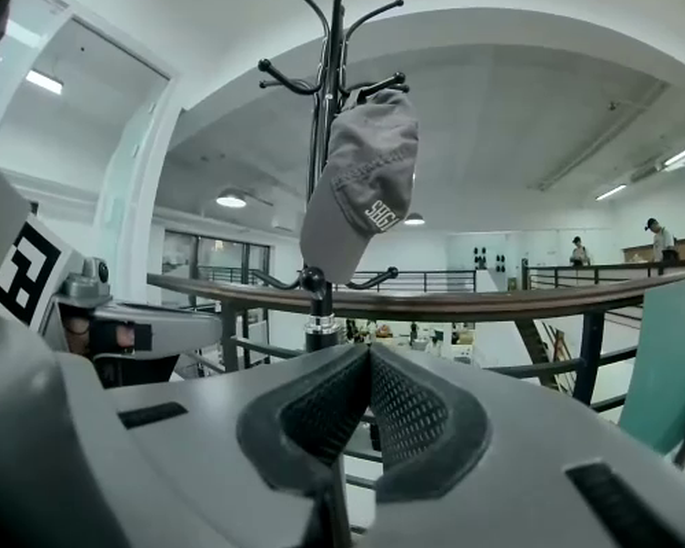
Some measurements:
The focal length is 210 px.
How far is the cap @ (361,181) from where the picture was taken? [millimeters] 217
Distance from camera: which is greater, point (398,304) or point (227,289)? point (227,289)
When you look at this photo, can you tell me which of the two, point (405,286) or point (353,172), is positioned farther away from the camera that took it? point (405,286)
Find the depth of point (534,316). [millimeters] 431
